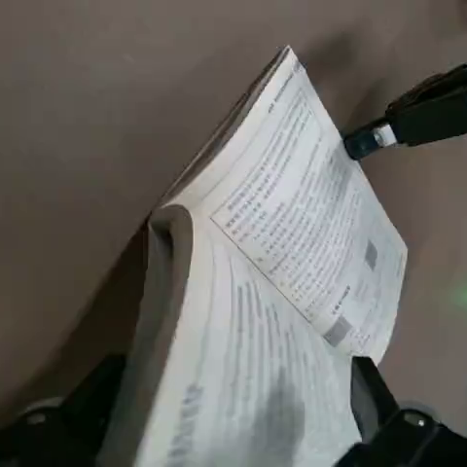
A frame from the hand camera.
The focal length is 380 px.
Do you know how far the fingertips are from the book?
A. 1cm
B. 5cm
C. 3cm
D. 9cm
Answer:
D
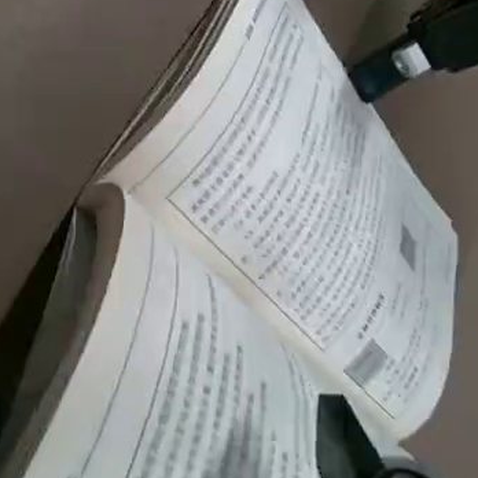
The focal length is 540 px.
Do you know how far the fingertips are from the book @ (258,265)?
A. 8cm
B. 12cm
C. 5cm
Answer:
A
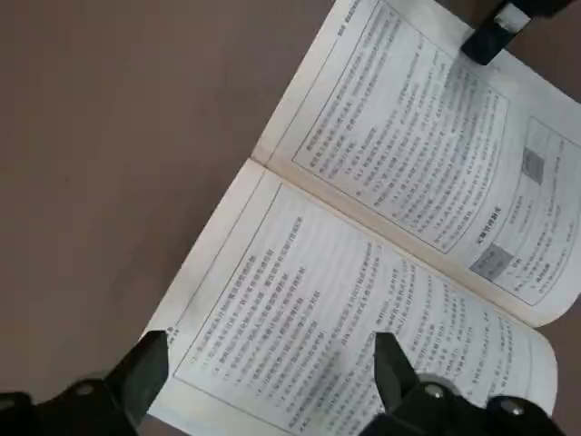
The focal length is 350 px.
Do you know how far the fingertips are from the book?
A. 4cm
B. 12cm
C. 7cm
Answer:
B
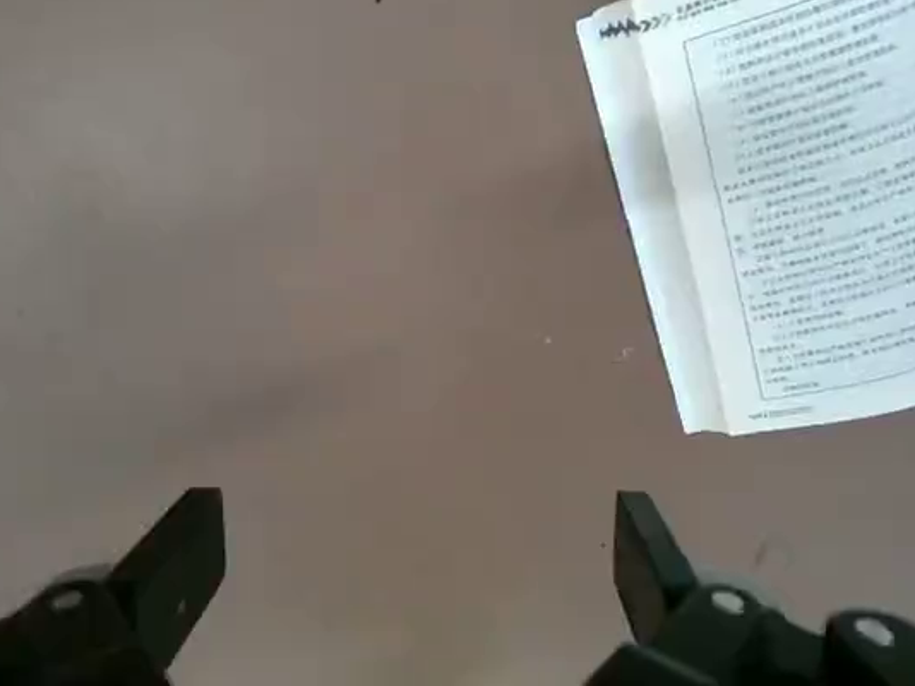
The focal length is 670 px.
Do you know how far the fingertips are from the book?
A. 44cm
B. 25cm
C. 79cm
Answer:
B
